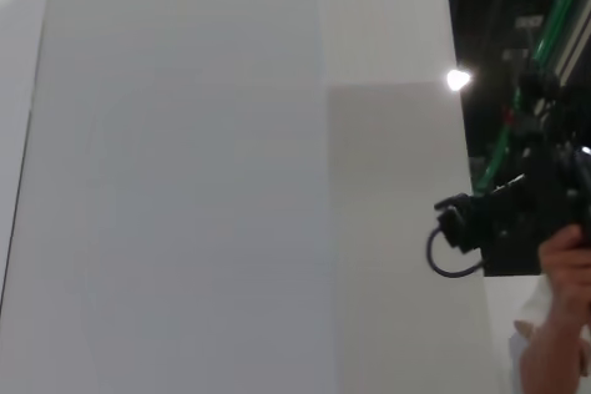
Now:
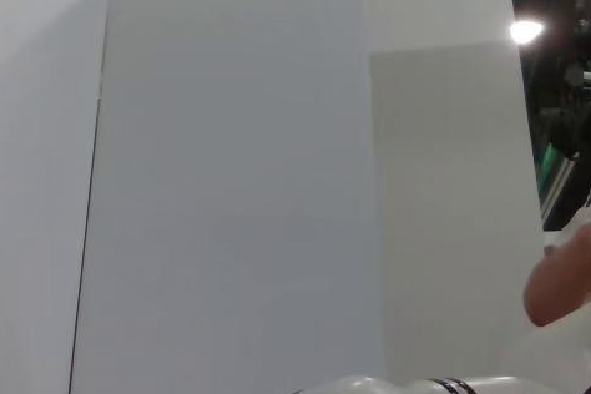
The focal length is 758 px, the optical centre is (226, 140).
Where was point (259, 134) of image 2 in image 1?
[206, 156]
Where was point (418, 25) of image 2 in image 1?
[361, 61]
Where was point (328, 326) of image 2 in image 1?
[276, 368]
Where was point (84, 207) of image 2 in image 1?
[6, 231]
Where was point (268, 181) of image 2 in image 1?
[214, 207]
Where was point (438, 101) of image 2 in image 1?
[380, 138]
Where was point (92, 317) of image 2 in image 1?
[10, 356]
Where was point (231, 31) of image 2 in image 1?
[178, 46]
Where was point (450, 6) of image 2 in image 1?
[393, 44]
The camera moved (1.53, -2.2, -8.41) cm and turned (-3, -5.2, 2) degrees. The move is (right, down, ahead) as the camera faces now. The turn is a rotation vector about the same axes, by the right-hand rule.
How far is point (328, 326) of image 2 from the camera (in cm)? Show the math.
Same point in image 1: (276, 368)
Lens distortion: small
With the camera's turn undone = (276, 368) rotated by (3, 5.2, -2) degrees = (352, 324)
Disparity in x = 352 - 328 = 24 px
Pixels from centre = 352 - 226 = 126 px
Depth = (focal length * move right - pixels from centre * move ahead) / disparity = (758 * 1.53 - 126 * (-8.41)) / 24 = (1159.74 - (-1059.66)) / 24 = 2219.4 / 24 = 92.5 cm
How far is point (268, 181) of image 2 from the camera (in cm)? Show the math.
Same point in image 1: (214, 207)
Lens distortion: small
With the camera's turn undone = (214, 207) rotated by (3, 5.2, -2) degrees = (284, 166)
Disparity in x = 284 - 268 = 16 px
Pixels from centre = 284 - 226 = 58 px
Depth = (focal length * move right - pixels from centre * move ahead) / disparity = (758 * 1.53 - 58 * (-8.41)) / 16 = (1159.74 - (-487.78)) / 16 = 1647.52 / 16 = 103.0 cm
